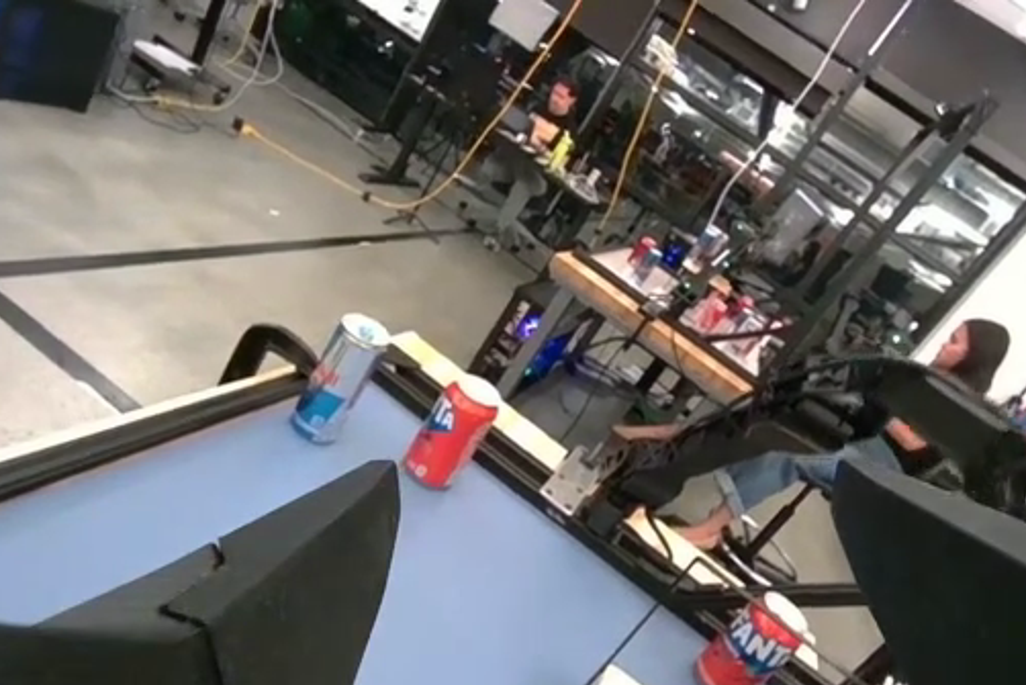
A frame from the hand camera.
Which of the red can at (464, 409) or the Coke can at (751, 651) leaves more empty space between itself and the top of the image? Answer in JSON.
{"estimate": "the Coke can"}

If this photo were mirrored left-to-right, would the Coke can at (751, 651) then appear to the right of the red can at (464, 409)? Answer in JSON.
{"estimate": "no"}

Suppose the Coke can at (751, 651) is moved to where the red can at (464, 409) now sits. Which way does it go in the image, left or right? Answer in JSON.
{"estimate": "left"}

